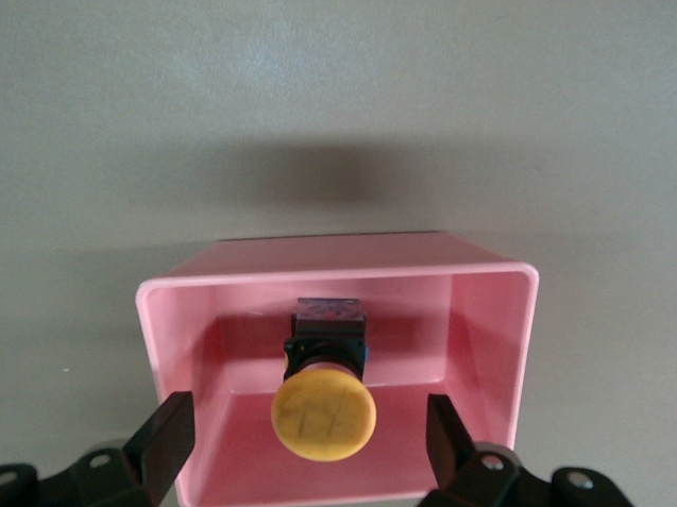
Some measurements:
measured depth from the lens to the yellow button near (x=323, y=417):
0.147 metres
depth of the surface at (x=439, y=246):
0.183 metres
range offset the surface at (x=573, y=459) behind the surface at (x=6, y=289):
0.063 metres
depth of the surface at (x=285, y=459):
0.197 metres
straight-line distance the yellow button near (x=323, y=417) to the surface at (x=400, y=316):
0.094 metres
